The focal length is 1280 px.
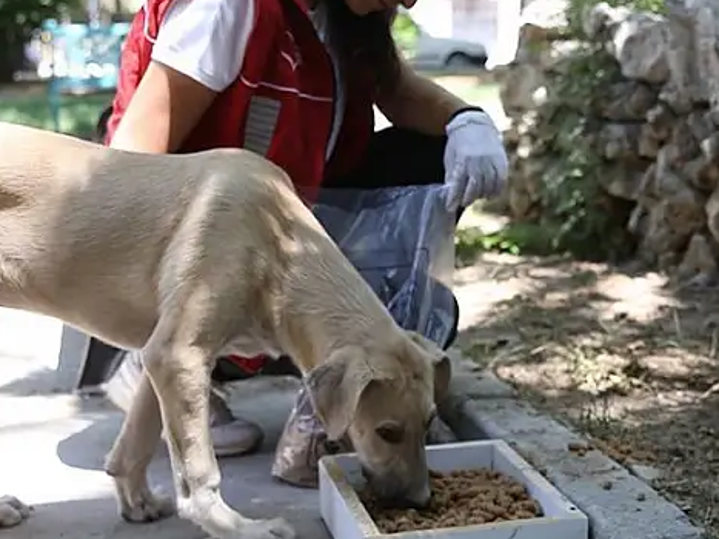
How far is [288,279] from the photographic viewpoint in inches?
135

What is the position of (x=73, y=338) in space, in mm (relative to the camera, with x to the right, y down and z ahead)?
(-1076, 261, 4999)

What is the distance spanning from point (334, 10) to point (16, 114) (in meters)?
12.0

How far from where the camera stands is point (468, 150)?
4.33 metres

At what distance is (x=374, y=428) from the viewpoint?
3324 mm

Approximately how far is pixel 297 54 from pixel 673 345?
2195 millimetres

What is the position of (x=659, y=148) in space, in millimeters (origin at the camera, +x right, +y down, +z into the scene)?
(1645, -665, 6896)

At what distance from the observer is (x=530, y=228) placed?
307 inches

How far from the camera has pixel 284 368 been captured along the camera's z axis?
4.96 meters

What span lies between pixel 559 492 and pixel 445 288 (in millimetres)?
1310

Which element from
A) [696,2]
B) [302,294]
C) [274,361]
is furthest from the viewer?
[696,2]

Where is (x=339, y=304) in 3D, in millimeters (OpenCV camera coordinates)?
(-50, 92, 3399)

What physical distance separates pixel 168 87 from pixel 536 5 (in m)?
4.90

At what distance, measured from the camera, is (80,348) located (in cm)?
494

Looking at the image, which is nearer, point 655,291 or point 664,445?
point 664,445

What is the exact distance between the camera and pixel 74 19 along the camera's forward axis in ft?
73.6

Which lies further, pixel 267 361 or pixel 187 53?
pixel 267 361

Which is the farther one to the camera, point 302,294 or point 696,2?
point 696,2

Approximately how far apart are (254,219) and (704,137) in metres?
3.64

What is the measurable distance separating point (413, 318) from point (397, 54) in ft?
3.30

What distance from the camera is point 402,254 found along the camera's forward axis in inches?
176

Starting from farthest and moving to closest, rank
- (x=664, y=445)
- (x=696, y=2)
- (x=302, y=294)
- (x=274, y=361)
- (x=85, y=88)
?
(x=85, y=88) → (x=696, y=2) → (x=274, y=361) → (x=664, y=445) → (x=302, y=294)

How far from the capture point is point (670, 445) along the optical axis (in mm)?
4010
